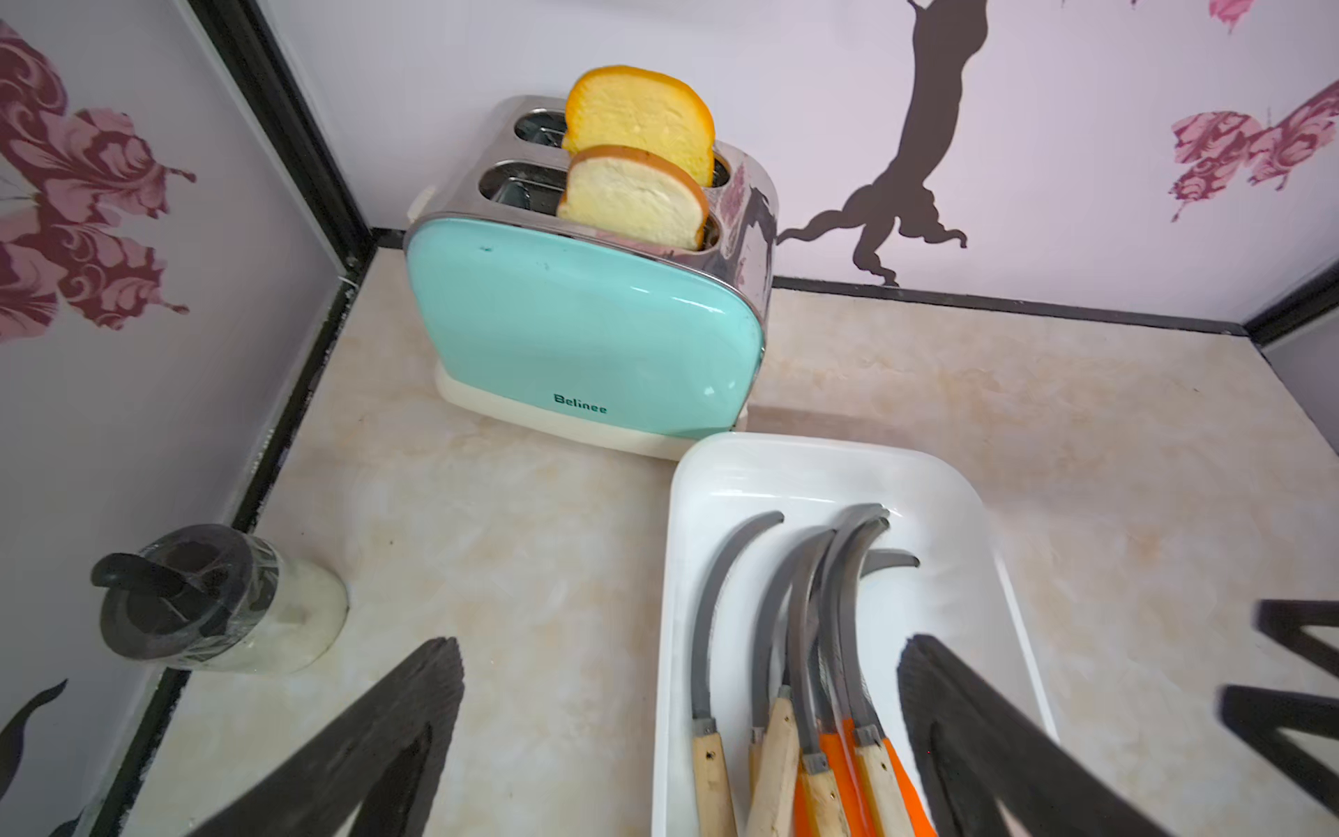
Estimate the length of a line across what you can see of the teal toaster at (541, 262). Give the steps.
Physical span: about 22.4 cm
Edges: (409, 227), (765, 323)
Span in the image = sqrt((765 - 409)^2 + (323 - 227)^2) = 369 px
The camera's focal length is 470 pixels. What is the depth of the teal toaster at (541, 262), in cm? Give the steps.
Distance = focal length * physical span / span in the image = 470 * 22.4 / 369 = 28.5 cm
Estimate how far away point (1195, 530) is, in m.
0.464
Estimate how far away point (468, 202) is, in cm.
27.6
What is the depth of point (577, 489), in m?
0.394
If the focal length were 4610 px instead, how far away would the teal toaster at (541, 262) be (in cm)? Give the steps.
Distance = focal length * physical span / span in the image = 4610 * 22.4 / 369 = 279.8 cm
